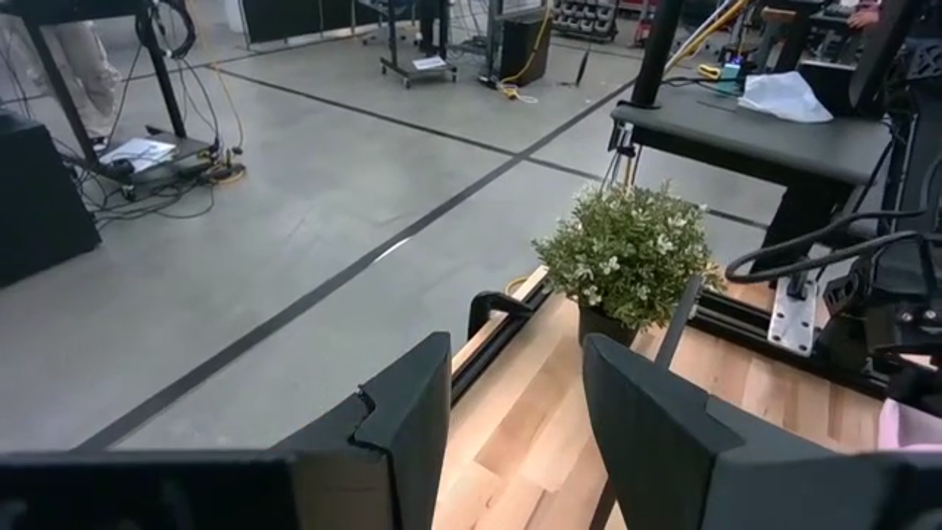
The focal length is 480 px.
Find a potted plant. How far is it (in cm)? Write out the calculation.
Pixel: (623, 255)
Edge pixels: (560, 292), (701, 216)
Size in the image = sqrt((701 - 560)^2 + (292 - 216)^2) = 160 px
Real size ≈ 16.3 cm
Depth = focal length * real size / size in the image = 480 * 16.3 / 160 = 48.9 cm
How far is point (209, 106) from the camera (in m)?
3.406
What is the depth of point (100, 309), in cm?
183.0
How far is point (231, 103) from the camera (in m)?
3.650
